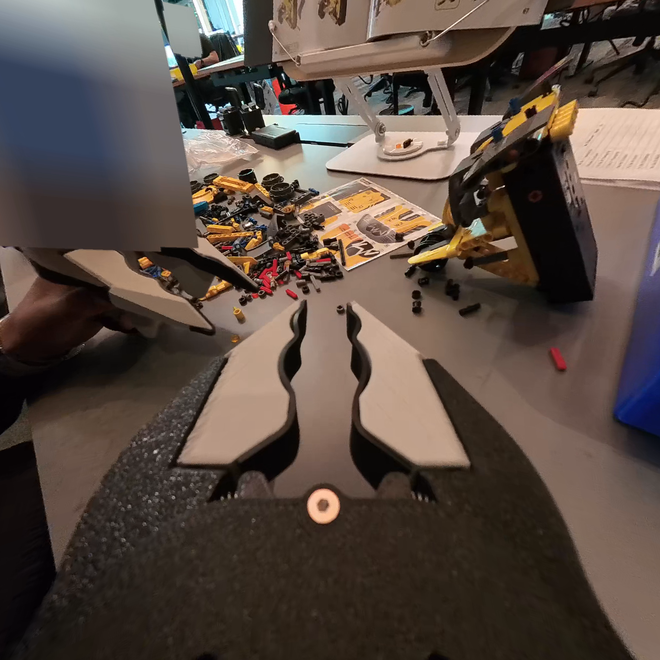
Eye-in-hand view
Q: Less than 40 centimetres between the lens and the lone red pin seen at 558,358? (yes/no)
A: yes
Q: Is the camera more than 51 centimetres away from the sticker sheet seen at 367,221? (yes/no)
A: no
Q: The spot at 371,197 vs the spot at 246,311: is the first one farther from the camera? (yes/no)
A: yes
Q: how far the spot at 371,197 from the lone red pin seen at 558,358
[centimetres] Tell me briefly.
A: I'd say 29.9 centimetres.
Q: Which is closer to where the photo was taken from, the spot at 244,260 or the spot at 247,379? Tell me briefly.
A: The spot at 247,379 is closer.
Q: I want to know how far the spot at 608,370 is from the camera. [centimetres] Tell me briefly.
A: The camera is 17.1 centimetres from the spot at 608,370.
